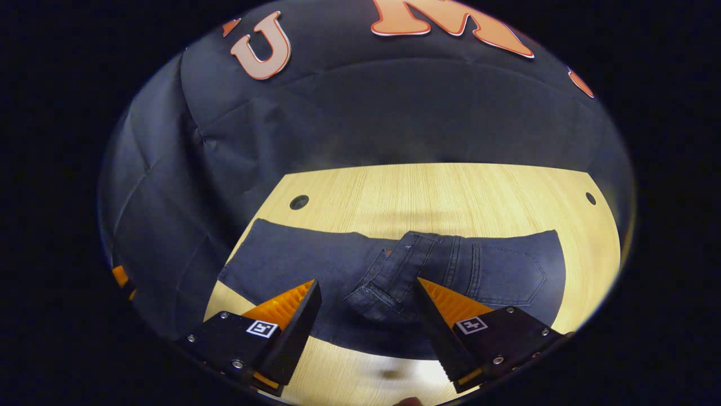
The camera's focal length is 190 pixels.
> I need to know which of the wooden table near [428, 192] and the surface at [387, 242] is farther from the camera.
wooden table near [428, 192]
> How much extra depth does the surface at [396, 175] have over the surface at [471, 110] in m? Roughly is fine. Just the number.
0.16
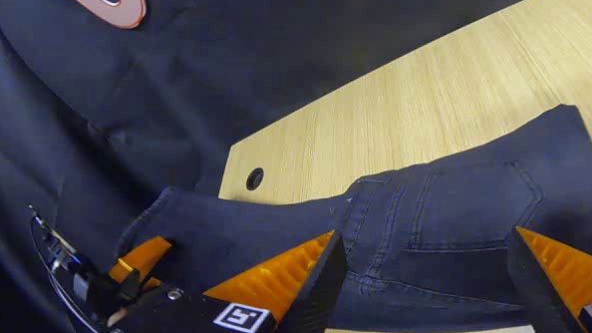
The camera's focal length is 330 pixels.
> I need to know which of the surface at [407, 119] and the surface at [398, 262] is farther from the camera.
surface at [407, 119]
